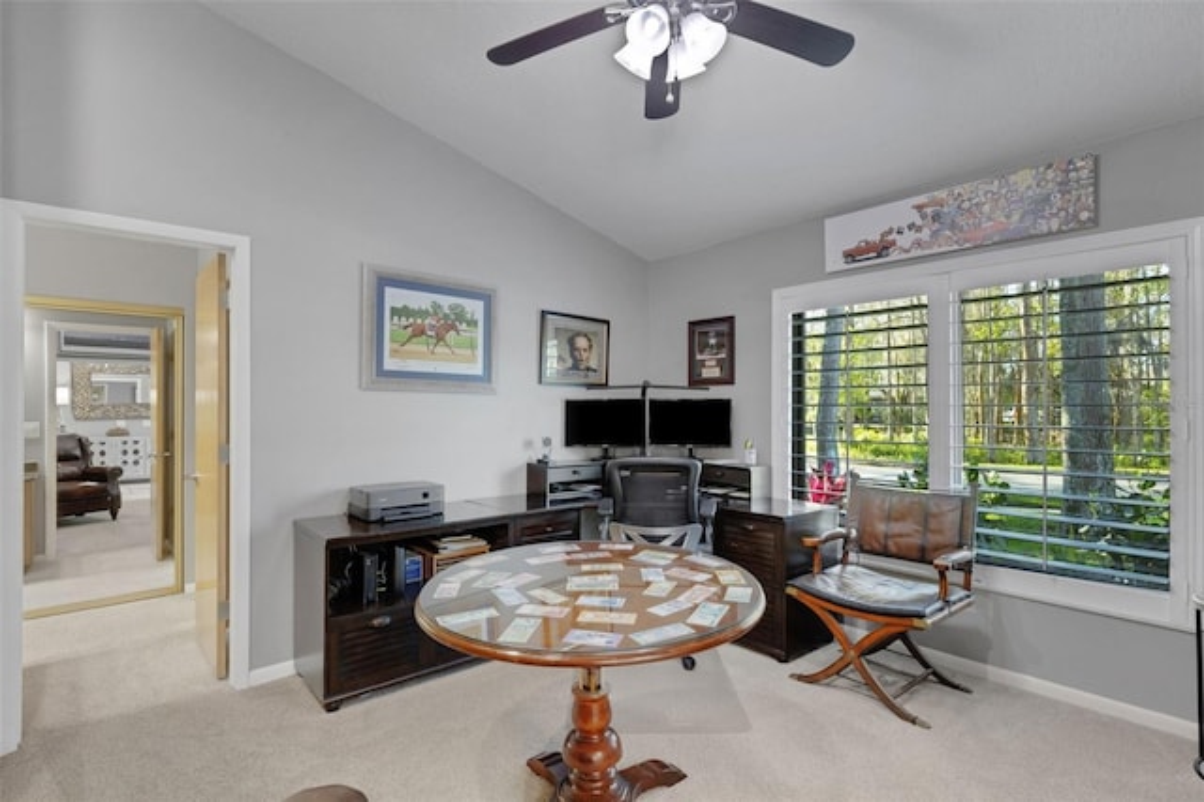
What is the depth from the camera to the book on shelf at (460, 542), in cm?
324.6
